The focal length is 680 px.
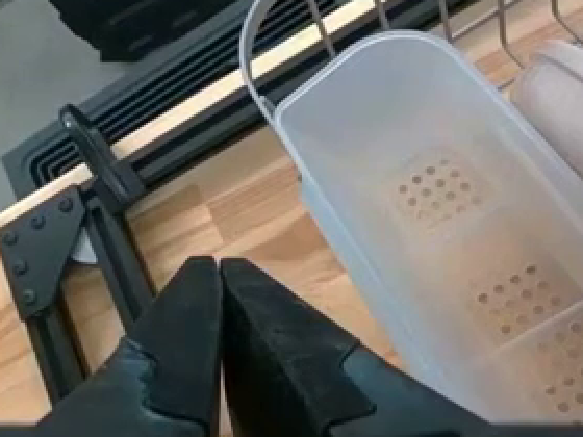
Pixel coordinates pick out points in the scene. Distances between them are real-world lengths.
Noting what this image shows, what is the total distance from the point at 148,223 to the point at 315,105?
0.18 metres

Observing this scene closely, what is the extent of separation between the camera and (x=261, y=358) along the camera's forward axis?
0.08m

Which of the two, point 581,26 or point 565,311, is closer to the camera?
point 565,311

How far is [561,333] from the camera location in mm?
325

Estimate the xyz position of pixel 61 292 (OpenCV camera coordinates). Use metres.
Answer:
(-0.135, 0.044, 0.382)

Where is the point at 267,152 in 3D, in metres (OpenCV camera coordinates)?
(-0.015, -0.037, 0.388)

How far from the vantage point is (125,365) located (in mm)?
68

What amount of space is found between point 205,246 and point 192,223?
1.6 cm

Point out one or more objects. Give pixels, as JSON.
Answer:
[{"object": "clear plastic cutlery holder", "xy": [465, 254]}]

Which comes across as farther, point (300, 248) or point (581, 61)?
point (300, 248)

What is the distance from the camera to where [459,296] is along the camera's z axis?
34.0cm

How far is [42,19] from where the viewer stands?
149.2 centimetres

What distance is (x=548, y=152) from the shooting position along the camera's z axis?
0.20 meters

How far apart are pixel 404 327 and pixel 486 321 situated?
0.437 ft

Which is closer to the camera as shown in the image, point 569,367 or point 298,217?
point 569,367

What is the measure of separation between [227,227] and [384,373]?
313 mm

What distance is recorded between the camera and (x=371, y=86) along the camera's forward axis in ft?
0.80

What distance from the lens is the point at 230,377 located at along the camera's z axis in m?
0.09
